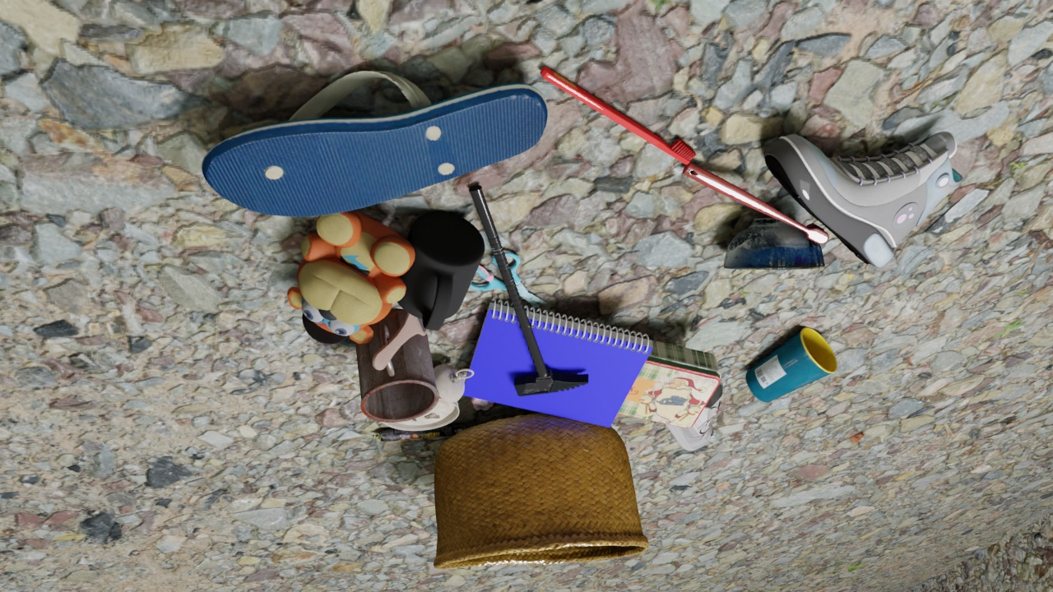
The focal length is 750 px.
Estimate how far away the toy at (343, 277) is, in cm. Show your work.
Edges: (353, 212), (353, 342)
Real size parallel to the image plane: about 13.3 cm
Size in pixels = 342 - 212 = 130 px
Distance from the camera = focal length * real size / size in pixels = 750 * 13.3 / 130 = 76.7 cm
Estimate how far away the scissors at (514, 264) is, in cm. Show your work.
Edges: (470, 285), (545, 303)
Real size parallel to the image plane: about 9.3 cm
Size in pixels = sqrt((545 - 470)^2 + (303 - 285)^2) = 77 px
Distance from the camera = focal length * real size / size in pixels = 750 * 9.3 / 77 = 90.6 cm
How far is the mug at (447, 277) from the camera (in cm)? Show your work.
Edges: (458, 212), (412, 315)
Real size parallel to the image plane: about 11.6 cm
Size in pixels = sqrt((458 - 412)^2 + (315 - 212)^2) = 113 px
Distance from the camera = focal length * real size / size in pixels = 750 * 11.6 / 113 = 77.0 cm
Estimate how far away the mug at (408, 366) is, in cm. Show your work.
Edges: (395, 309), (395, 422)
Real size parallel to the image plane: about 13.2 cm
Size in pixels = 422 - 309 = 113 px
Distance from the camera = focal length * real size / size in pixels = 750 * 13.2 / 113 = 87.6 cm
